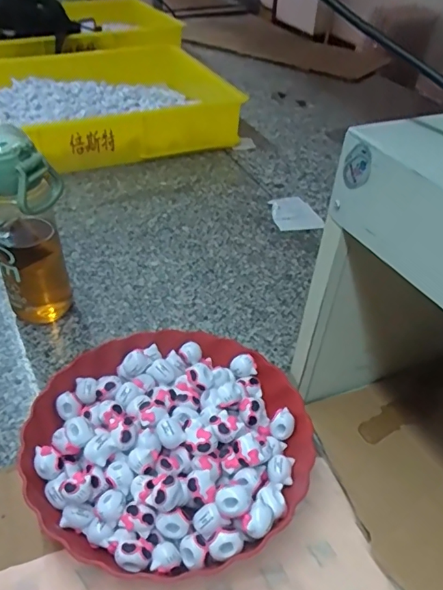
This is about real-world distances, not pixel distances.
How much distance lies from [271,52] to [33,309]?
114.7 cm

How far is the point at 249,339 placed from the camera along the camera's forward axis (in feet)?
1.919

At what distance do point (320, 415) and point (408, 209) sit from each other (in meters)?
0.238

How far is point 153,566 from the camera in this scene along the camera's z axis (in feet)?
1.098

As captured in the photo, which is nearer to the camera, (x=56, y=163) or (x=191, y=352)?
(x=191, y=352)

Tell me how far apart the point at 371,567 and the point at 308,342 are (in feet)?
0.604

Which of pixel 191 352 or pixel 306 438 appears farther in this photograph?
pixel 191 352

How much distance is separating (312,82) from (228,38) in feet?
1.199

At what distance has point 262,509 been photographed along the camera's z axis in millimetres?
353

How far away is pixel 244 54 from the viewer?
1.468m

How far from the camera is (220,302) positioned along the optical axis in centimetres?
62.9

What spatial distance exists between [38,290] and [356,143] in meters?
0.387

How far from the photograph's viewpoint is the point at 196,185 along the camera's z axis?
0.857 m

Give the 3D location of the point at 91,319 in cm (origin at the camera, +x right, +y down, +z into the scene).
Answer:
(-15.7, 3.0, 59.2)

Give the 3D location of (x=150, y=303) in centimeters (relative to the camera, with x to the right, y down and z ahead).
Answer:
(-8.9, 1.1, 61.9)

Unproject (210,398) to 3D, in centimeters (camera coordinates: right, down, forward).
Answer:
(-1.0, 9.5, 44.7)

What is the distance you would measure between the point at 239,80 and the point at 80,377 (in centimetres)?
102.3

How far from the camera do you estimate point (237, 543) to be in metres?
0.344

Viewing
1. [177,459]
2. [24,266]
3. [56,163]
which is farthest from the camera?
[56,163]

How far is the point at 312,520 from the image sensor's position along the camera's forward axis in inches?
15.86

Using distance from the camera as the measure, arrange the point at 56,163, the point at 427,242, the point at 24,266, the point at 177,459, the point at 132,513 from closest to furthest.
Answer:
1. the point at 427,242
2. the point at 132,513
3. the point at 177,459
4. the point at 24,266
5. the point at 56,163

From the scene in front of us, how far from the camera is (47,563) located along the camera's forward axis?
365 millimetres

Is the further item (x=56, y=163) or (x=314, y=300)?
(x=56, y=163)
